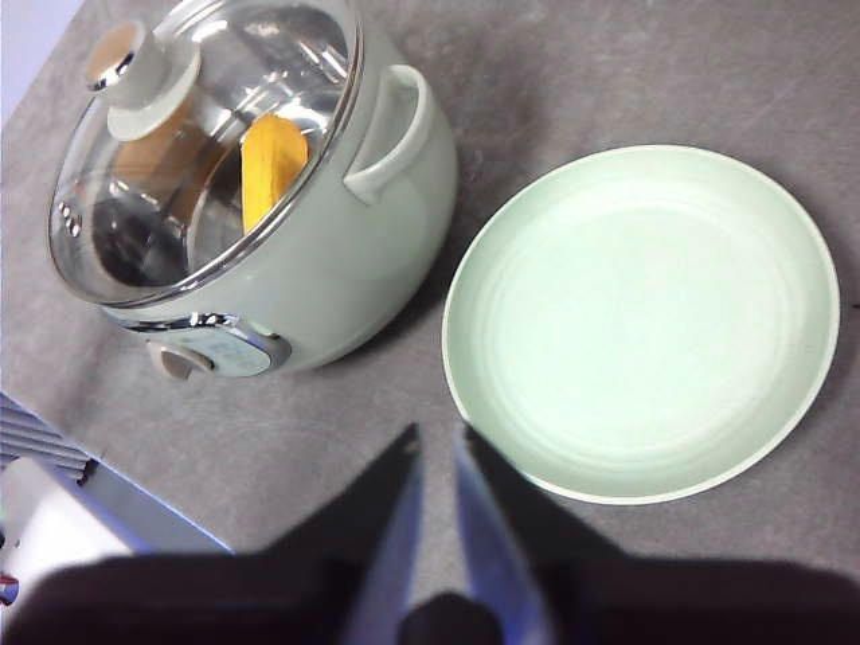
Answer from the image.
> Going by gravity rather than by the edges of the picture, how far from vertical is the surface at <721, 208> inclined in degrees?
Approx. 56 degrees.
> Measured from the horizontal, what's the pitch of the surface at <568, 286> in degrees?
Approx. 1 degree.
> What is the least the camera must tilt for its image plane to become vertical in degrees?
Approx. 54 degrees.
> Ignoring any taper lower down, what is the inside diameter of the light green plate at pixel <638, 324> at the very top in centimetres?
Approx. 18.8 cm.
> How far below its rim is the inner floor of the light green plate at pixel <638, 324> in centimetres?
Approx. 2.1 cm.
